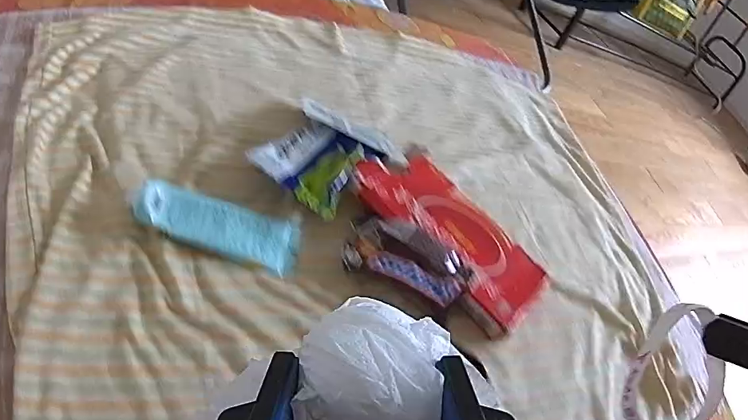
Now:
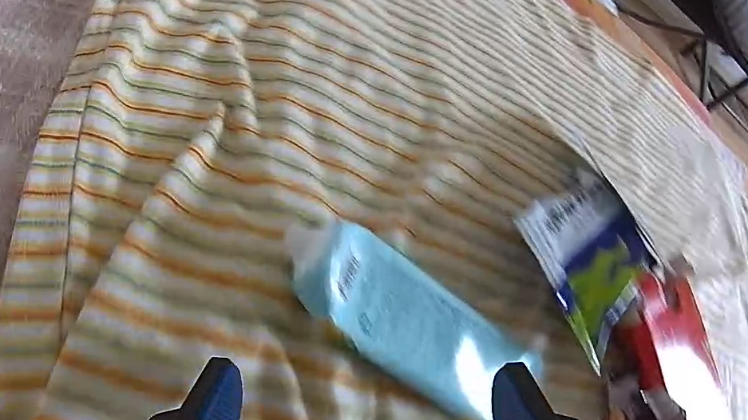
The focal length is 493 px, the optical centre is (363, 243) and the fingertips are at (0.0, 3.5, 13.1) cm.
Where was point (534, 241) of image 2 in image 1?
[262, 163]
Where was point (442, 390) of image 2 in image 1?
[223, 246]
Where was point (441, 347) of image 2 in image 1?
[218, 226]
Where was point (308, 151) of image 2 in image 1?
[135, 163]
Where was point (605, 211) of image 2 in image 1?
[324, 135]
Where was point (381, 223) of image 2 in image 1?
[177, 181]
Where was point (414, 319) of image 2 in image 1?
[199, 216]
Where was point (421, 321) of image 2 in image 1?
[203, 216]
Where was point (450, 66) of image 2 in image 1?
[214, 97]
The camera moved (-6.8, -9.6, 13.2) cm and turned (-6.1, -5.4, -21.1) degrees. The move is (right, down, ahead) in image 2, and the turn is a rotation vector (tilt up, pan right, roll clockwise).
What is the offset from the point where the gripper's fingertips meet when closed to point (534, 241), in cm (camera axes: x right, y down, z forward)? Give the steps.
In image 1: (262, 163)
Lens distortion: small
With the camera's turn undone = (262, 163) rotated by (6.1, 5.4, 21.1) degrees = (352, 87)
Disparity in x = 352 − 534 = -182 px
Pixels from centre = 352 − 363 = -11 px
Depth = (focal length × move right − pixels from centre × move ahead) / disparity = (493 × (-6.8) − (-11) × 13.2) / (-182) = (-3352.4 − (-145.2)) / (-182) = -3207.2 / (-182) = 17.6 cm
Right of the camera ≈ 6.4 cm
Down from the camera ≈ -0.1 cm
From the fingertips = (right, down, depth) − fingertips = (6.4, -0.1, 17.6) − (0.0, 3.5, 13.1) = (6.4, -3.6, 4.5) cm
Between the fingers? no
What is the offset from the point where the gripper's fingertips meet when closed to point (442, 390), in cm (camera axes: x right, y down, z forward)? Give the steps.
In image 1: (223, 246)
Lens distortion: small
With the camera's turn undone = (223, 246) rotated by (6.1, 5.4, 21.1) degrees = (288, 153)
Disparity in y = 153 − 390 = -237 px
Pixels from centre = 153 − 243 = -90 px
Depth = (focal length × move down − pixels from centre × move ahead) / disparity = (493 × (-9.6) − (-90) × 13.2) / (-237) = (-4732.8 − (-1188)) / (-237) = -3544.8 / (-237) = 15.0 cm
Right of the camera ≈ 2.5 cm
Down from the camera ≈ 4.6 cm
From the fingertips = (right, down, depth) − fingertips = (2.5, 4.6, 15.0) − (0.0, 3.5, 13.1) = (2.5, 1.1, 1.9) cm
Between the fingers? maybe
